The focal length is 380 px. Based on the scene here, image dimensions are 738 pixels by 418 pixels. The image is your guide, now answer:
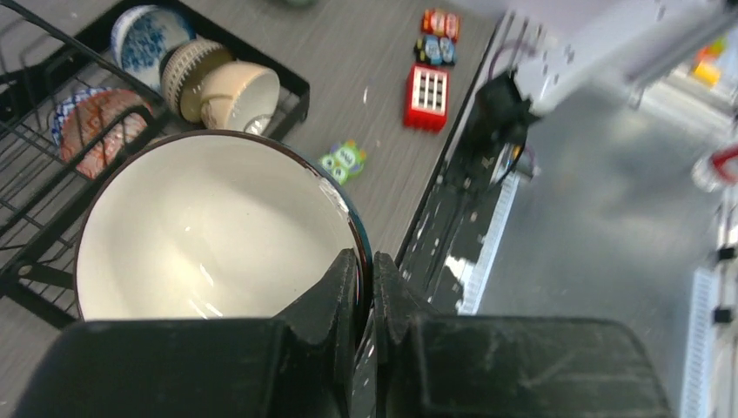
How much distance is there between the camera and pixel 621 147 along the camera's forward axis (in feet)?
2.233

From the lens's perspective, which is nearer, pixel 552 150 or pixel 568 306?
pixel 568 306

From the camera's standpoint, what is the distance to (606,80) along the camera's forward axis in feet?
2.344

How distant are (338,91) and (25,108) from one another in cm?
41.7

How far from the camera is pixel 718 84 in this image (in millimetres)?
772

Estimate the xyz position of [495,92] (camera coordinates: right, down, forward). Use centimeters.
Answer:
(16.9, -15.8, 50.0)

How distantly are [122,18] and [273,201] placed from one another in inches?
17.59

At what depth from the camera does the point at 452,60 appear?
65.4 centimetres

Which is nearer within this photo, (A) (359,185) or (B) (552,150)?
(A) (359,185)

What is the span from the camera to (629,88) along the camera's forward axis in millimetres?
721

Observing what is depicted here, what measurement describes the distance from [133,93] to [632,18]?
1.858ft

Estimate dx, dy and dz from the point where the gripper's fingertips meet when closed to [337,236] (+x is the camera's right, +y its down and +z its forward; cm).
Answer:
(-1.1, -0.8, 0.6)

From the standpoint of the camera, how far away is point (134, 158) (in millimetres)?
136

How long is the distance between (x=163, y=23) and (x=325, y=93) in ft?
0.788

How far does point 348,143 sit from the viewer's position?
0.563m

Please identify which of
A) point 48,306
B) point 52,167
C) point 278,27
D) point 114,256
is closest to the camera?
point 114,256

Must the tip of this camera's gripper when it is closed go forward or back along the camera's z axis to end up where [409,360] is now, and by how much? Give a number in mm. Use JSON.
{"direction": "back", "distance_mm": 115}

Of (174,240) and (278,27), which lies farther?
(278,27)

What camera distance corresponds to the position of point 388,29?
2.196 ft

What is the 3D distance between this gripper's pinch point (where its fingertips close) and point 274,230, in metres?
0.048

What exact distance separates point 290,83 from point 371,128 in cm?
14.1

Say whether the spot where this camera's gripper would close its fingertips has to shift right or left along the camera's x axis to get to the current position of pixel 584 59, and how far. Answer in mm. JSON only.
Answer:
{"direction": "right", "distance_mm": 249}

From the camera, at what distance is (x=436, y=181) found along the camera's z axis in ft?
1.946

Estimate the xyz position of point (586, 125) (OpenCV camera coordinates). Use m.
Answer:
(0.397, -0.156, 0.681)

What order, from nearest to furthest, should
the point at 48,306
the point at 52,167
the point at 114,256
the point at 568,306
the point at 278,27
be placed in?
the point at 114,256 < the point at 48,306 < the point at 52,167 < the point at 568,306 < the point at 278,27

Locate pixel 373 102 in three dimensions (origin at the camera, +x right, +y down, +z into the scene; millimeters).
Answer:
(8, -179, 615)

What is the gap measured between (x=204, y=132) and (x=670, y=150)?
33.41 inches
